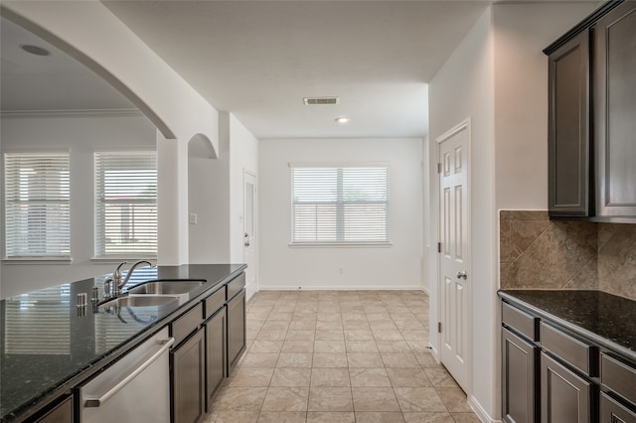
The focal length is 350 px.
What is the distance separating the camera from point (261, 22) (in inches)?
97.9

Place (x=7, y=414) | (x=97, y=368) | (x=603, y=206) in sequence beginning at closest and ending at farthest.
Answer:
(x=7, y=414), (x=97, y=368), (x=603, y=206)

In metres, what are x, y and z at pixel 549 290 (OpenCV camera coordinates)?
(1.44, 0.49, 2.21)

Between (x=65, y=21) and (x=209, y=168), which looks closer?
(x=65, y=21)

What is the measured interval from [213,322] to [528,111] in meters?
2.52

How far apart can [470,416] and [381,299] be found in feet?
11.2

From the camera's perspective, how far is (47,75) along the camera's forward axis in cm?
355

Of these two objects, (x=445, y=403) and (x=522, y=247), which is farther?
(x=445, y=403)

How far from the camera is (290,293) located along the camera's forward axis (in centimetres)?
630

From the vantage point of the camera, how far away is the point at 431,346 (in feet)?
12.0

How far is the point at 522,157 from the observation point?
87.4 inches

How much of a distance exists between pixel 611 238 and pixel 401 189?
4.39m

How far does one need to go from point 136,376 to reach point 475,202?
7.43 ft

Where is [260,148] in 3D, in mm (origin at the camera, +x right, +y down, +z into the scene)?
(-1062, -1173, 6570)

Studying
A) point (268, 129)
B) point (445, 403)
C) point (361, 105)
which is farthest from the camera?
point (268, 129)

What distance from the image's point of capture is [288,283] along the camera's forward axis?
21.5 feet

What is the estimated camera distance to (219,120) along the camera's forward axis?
4723mm

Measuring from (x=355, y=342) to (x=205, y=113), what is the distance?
317 cm

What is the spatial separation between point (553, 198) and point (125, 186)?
16.7 feet

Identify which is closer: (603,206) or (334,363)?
(603,206)

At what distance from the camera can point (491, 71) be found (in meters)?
2.25

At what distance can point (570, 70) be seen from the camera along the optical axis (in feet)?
6.64

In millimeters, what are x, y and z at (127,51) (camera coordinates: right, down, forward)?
(-1364, -1150, 2533)
